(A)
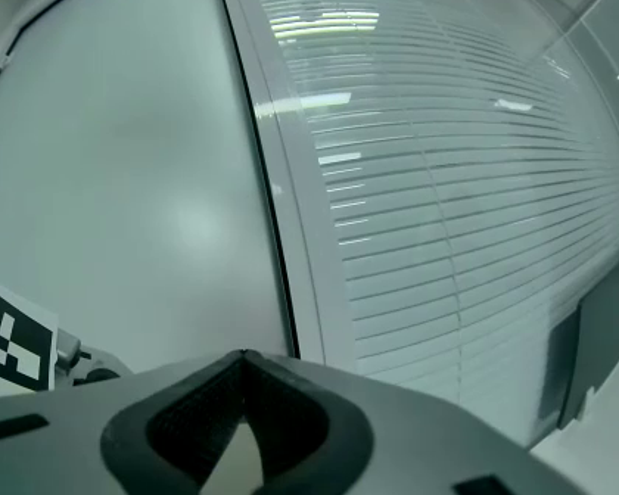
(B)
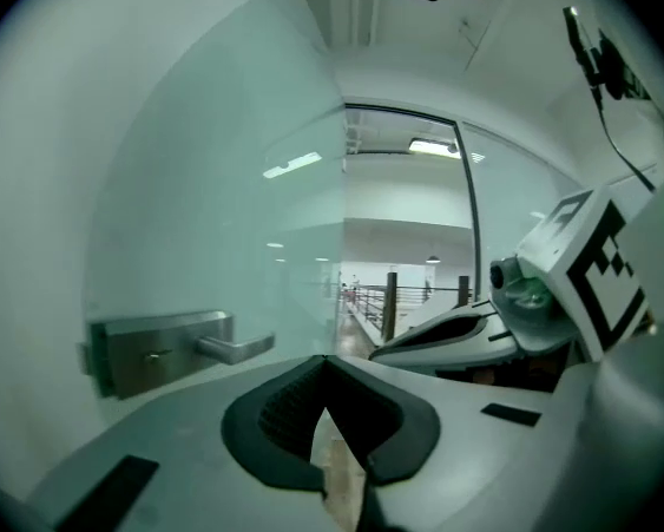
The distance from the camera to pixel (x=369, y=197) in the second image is 293.3 cm.
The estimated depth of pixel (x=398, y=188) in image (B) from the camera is 294.5 cm.
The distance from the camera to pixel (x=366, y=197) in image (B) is 293.1 cm.
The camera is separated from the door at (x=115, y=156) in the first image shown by 23.3 cm.
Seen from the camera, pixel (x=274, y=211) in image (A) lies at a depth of 23.1 cm.
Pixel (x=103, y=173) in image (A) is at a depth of 22.8 cm.
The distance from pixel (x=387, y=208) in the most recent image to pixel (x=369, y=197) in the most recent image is 35.3 cm.
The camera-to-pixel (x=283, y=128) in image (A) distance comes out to 24.0 cm.
